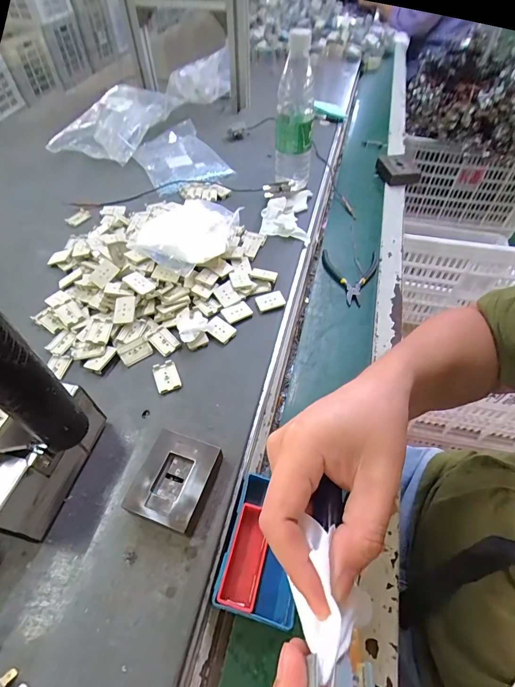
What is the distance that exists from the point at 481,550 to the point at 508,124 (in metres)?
1.52

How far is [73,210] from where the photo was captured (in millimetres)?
632

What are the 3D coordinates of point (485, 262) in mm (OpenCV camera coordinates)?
(560, -199, 878)

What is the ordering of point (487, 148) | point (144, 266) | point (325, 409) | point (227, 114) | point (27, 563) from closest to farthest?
1. point (325, 409)
2. point (27, 563)
3. point (144, 266)
4. point (227, 114)
5. point (487, 148)

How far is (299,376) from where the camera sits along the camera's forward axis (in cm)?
46.4

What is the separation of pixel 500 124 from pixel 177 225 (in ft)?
4.50

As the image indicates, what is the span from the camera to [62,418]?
0.25 m

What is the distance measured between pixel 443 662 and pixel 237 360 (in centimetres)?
36.1

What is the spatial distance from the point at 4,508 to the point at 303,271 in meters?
0.48

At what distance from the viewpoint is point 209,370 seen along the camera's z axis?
1.439ft

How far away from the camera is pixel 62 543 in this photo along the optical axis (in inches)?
12.94

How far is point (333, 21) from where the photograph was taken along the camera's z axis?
98.9cm

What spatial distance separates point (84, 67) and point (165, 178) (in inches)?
79.33

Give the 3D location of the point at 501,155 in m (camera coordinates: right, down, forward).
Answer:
(0.878, -0.677, 1.292)

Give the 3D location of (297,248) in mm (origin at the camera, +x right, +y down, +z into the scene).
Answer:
(65, -153, 580)

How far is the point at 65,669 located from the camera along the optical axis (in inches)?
10.89

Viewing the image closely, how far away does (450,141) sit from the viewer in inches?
52.10

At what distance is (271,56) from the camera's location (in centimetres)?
105.4

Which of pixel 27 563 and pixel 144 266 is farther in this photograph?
pixel 144 266

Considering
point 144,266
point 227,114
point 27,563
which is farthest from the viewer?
point 227,114

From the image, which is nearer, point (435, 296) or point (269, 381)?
point (269, 381)

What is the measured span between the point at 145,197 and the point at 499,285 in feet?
2.89
